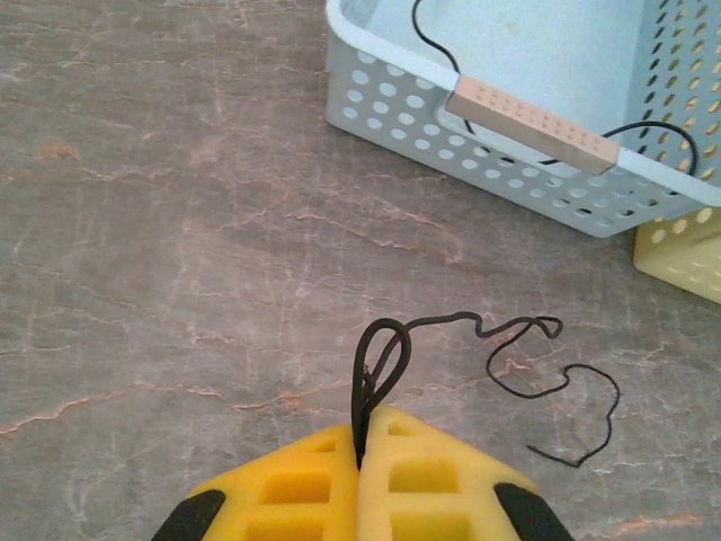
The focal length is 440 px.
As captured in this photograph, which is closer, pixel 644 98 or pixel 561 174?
pixel 561 174

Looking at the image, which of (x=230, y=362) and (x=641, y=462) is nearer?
(x=230, y=362)

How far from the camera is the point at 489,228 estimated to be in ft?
0.886

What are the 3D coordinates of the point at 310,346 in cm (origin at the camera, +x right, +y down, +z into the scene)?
(-2.3, 3.9, 23.1)

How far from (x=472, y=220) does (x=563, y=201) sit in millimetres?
53

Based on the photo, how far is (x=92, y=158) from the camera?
0.236m

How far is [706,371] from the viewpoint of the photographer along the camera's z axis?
272mm

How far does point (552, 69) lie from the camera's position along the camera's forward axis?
0.311 meters

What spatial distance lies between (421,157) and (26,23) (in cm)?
23.8

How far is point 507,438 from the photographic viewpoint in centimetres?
23.7

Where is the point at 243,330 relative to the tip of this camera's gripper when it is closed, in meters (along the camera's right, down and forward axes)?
(-0.058, -0.004, 0.133)

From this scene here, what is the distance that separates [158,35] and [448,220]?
20.6cm

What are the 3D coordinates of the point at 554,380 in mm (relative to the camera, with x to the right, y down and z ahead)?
(114, 62, 251)

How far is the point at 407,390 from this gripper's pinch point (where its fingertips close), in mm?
146

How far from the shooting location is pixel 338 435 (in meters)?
0.082

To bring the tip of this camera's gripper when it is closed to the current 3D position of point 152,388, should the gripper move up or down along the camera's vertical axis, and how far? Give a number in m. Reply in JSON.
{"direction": "down", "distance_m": 0.021}

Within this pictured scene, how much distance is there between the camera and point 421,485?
0.235 ft

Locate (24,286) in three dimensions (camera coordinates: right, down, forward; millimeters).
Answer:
(-160, 7, 213)

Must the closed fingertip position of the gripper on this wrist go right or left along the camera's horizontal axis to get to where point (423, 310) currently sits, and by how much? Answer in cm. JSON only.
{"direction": "right", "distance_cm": 3.7}

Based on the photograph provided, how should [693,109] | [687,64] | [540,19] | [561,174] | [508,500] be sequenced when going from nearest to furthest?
1. [508,500]
2. [561,174]
3. [693,109]
4. [687,64]
5. [540,19]

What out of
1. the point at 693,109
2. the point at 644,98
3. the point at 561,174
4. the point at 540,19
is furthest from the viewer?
the point at 540,19

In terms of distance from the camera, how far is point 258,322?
0.752 feet

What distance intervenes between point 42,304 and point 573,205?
28.6cm

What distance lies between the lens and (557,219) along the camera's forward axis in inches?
10.84

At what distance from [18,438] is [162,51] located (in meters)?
0.218

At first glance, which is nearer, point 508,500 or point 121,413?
point 508,500

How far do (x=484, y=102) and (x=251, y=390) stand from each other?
0.566 feet
